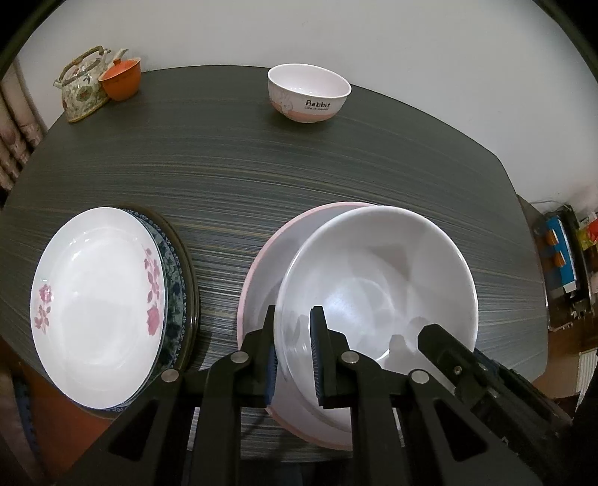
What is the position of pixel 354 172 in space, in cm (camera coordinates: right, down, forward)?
(6.9, -9.9, 26.6)

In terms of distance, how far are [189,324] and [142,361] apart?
0.167ft

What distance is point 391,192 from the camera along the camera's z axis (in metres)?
0.267

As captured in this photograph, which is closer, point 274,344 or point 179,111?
point 274,344

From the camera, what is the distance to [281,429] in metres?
0.152

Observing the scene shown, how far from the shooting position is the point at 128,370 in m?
0.128

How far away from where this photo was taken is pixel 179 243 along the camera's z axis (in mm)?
169

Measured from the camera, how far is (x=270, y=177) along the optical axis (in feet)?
0.788

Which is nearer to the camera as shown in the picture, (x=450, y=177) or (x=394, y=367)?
(x=394, y=367)

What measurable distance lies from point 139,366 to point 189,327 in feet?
0.179

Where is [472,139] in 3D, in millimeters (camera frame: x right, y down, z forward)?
(460, -301, 424)

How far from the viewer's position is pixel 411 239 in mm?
123

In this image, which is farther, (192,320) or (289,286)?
(192,320)

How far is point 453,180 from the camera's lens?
12.46 inches

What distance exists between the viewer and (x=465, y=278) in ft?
0.352

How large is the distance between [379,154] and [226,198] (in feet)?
0.713

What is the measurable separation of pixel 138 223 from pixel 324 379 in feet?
0.556

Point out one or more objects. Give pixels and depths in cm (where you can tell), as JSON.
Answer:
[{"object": "dark-rimmed plate", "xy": [192, 299], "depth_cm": 15.7}, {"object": "pink-rimmed bowl", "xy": [261, 269], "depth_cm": 11.8}, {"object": "orange cup", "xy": [121, 79]}, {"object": "white bowl", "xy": [377, 269], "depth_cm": 14.2}, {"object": "small bowl", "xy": [308, 94]}, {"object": "floral teapot", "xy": [80, 90]}]
